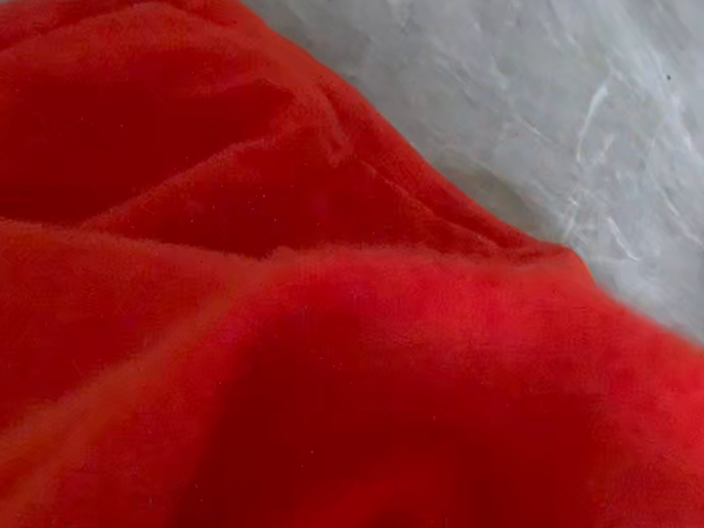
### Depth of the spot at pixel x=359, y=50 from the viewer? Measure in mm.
190 mm

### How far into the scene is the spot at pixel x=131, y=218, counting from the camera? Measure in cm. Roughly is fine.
14 cm

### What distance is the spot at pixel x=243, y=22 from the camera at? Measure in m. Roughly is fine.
0.17 m

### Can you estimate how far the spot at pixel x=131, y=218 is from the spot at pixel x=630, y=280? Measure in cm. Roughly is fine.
14 cm

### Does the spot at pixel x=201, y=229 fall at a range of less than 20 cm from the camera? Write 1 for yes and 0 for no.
1

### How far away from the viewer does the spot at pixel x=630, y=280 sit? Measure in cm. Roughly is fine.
20 cm

